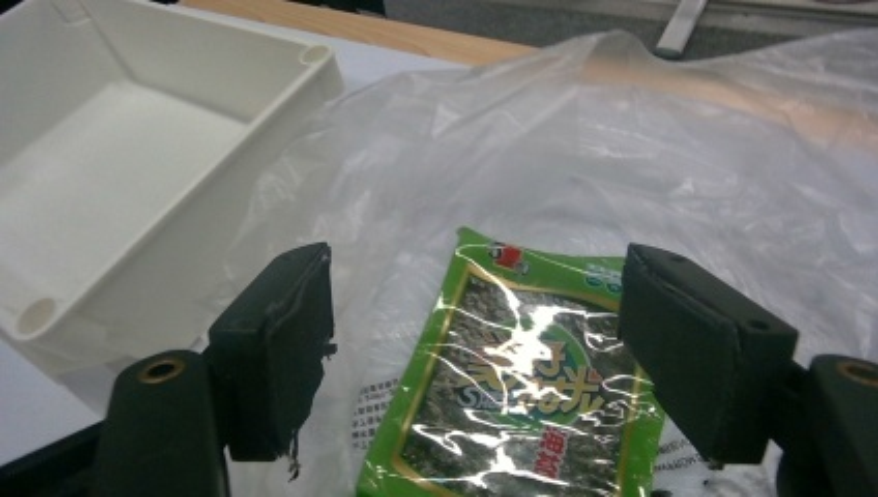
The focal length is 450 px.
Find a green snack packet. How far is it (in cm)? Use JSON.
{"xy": [518, 382], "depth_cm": 18.9}
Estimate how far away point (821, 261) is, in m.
0.18
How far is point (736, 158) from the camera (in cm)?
20.9
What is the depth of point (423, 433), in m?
0.18
